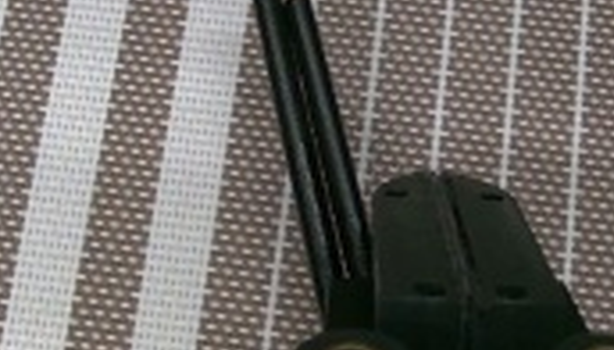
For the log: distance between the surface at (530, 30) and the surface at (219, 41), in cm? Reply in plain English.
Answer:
The vector from the surface at (530, 30) to the surface at (219, 41) has a length of 5.8 cm.
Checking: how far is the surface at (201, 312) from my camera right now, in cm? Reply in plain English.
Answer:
The depth at the surface at (201, 312) is 13.6 cm.
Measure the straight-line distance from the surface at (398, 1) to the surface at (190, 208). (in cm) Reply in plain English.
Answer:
Between the surface at (398, 1) and the surface at (190, 208), the distance is 5.5 cm.
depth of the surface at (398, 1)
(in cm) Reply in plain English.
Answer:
In this image, the depth of the surface at (398, 1) is roughly 14.7 cm.
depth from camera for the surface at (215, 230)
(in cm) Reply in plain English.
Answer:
The surface at (215, 230) has a depth from the camera of 13.9 cm.
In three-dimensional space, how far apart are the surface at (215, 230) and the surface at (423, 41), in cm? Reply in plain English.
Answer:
The straight-line distance between the surface at (215, 230) and the surface at (423, 41) is 5.2 cm.
